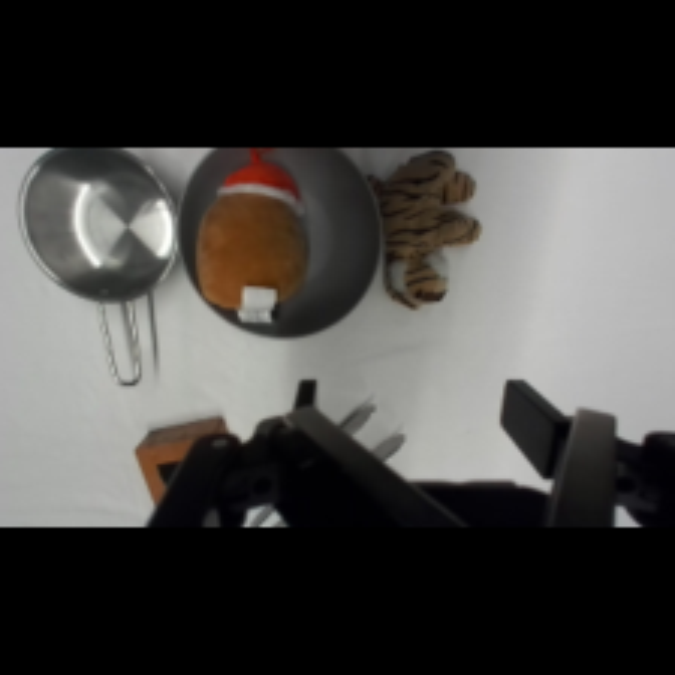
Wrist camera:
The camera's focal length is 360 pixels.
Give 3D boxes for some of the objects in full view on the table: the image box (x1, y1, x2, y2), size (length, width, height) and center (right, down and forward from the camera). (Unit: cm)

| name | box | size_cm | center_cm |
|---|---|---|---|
| tiger plush toy | [371, 151, 482, 310] | [13.1, 10.1, 7.1] | [9.1, -9.9, 34.9] |

